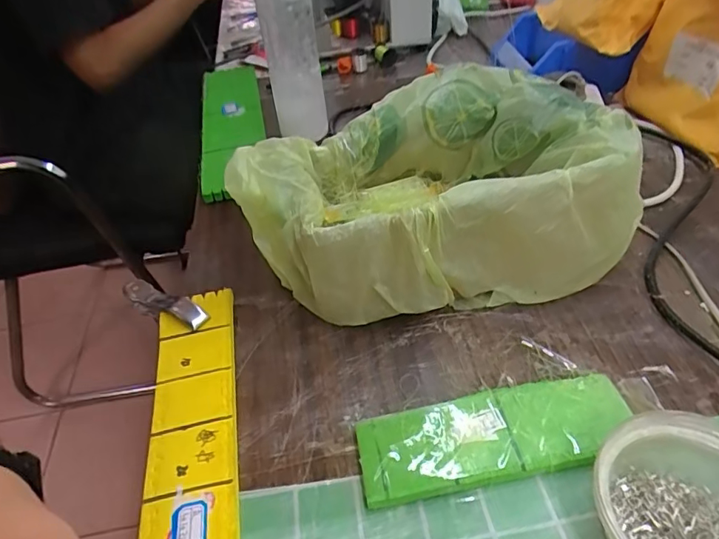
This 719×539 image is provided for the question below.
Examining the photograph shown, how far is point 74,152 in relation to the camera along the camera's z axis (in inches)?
38.58

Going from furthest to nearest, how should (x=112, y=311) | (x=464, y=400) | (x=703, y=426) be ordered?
(x=112, y=311) → (x=464, y=400) → (x=703, y=426)

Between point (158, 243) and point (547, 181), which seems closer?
point (547, 181)

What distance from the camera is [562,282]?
1.335 ft

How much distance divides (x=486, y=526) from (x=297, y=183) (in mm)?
275

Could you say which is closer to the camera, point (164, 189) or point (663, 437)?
point (663, 437)

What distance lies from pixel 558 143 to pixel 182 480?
388 mm

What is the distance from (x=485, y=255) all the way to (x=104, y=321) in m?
1.47

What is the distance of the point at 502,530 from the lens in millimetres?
293

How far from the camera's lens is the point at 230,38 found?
132.2cm

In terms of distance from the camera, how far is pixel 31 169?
82.7cm

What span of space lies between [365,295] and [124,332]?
137.0 cm

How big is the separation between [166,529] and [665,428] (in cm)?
30.0

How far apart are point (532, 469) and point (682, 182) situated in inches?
15.26

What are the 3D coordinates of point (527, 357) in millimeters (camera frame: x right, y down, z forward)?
(129, 67, 379)

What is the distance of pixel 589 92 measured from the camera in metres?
0.62

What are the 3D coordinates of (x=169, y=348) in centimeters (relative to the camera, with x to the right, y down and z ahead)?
(-15.7, 6.5, 40.9)

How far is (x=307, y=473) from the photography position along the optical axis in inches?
12.98

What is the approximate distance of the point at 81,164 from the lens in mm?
1014

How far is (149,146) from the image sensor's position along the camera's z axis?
90.2cm

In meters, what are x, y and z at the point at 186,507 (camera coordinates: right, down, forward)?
(-0.107, 0.147, 0.306)

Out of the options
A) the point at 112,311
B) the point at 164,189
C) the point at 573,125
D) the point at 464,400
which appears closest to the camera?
the point at 464,400

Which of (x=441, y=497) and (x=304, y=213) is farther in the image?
(x=304, y=213)
